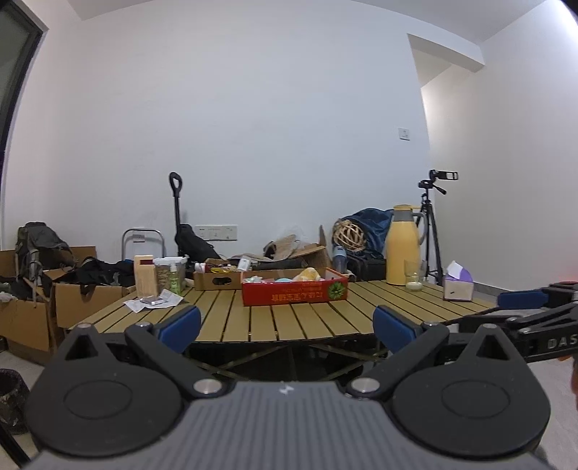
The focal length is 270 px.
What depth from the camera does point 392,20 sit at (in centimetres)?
163.0

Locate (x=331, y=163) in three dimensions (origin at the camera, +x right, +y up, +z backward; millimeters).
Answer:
(271, 490, -1628)

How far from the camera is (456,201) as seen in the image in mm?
2528

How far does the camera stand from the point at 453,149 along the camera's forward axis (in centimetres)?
250.9

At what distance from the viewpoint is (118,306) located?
70.3cm

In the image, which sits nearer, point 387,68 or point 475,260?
point 387,68

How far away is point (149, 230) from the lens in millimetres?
1498

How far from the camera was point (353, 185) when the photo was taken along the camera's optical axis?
65.01 inches

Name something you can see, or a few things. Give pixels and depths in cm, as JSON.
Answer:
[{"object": "soft toys", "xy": [306, 275], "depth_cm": 83.4}, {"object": "brown carton", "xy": [217, 281], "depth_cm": 97.5}, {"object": "desk", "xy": [296, 322], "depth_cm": 63.9}, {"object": "red box", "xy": [294, 292], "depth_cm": 78.7}]

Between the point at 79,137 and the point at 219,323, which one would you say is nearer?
the point at 219,323

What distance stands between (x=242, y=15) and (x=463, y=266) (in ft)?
10.216

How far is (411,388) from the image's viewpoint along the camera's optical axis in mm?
55

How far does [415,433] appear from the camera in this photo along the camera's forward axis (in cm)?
4.0

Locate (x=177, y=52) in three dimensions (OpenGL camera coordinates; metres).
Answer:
(-0.775, 1.334, -1.436)

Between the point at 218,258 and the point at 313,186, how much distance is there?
2.351 feet

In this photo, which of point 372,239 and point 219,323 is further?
point 372,239

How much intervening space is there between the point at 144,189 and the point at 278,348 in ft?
4.461

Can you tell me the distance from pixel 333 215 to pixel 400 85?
1170 millimetres
